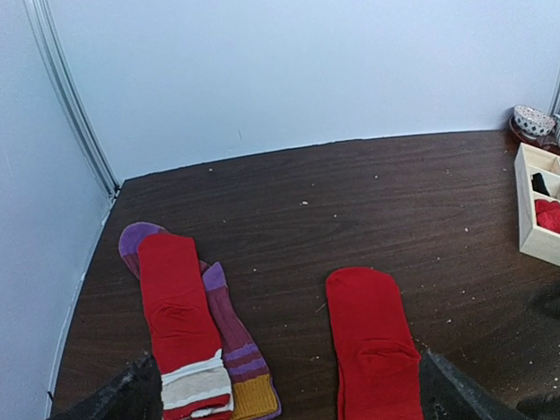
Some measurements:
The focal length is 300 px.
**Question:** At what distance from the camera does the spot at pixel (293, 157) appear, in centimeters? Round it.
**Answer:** About 57 centimeters

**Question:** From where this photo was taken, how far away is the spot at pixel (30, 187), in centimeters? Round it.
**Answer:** About 35 centimeters

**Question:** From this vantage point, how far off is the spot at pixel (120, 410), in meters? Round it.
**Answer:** About 0.07 meters

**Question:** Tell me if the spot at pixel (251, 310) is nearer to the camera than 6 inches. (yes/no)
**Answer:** No

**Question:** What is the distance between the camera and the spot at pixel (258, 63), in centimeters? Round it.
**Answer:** About 50 centimeters

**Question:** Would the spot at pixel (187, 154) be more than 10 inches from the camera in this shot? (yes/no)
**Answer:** Yes

